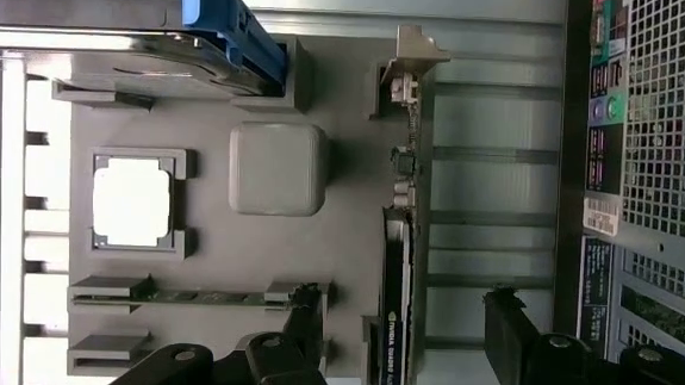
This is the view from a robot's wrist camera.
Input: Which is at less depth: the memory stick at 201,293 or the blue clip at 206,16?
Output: The blue clip
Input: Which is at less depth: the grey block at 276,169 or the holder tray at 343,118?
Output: The grey block
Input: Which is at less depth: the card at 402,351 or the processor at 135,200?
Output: The card
